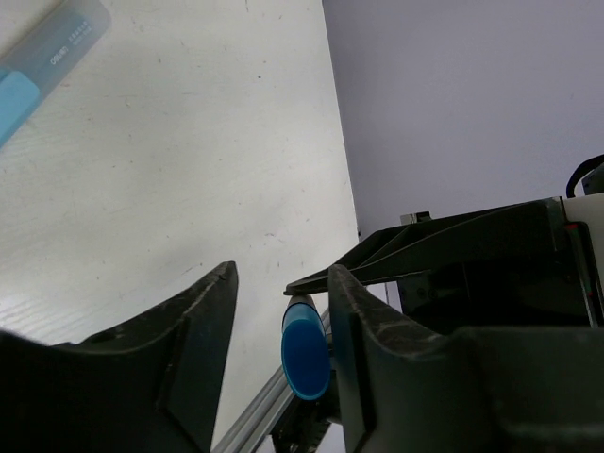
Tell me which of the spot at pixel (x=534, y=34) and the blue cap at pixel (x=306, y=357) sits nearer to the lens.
the blue cap at pixel (x=306, y=357)
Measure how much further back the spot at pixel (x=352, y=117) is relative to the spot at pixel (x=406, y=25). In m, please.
0.08 meters
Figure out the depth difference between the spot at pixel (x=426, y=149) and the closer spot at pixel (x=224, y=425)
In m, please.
0.25 meters
